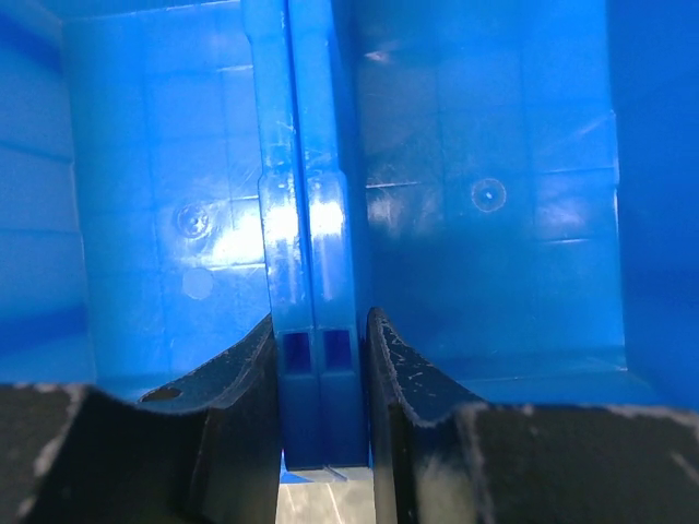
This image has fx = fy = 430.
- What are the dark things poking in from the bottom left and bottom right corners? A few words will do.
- The gripper's fingers
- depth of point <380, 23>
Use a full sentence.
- Looking through the camera, point <380, 23> is about 8.3 inches away.
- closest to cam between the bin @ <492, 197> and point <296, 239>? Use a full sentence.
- Comparing the bin @ <492, 197> and point <296, 239>, the smaller distance from the camera belongs to point <296, 239>.
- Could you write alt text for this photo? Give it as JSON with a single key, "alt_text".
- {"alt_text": "Dark gripper fingers on either side of a blue plastic divider between two empty blue bins, with bright glare on the shiny plastic."}
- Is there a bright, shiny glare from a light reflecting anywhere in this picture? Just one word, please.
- Yes
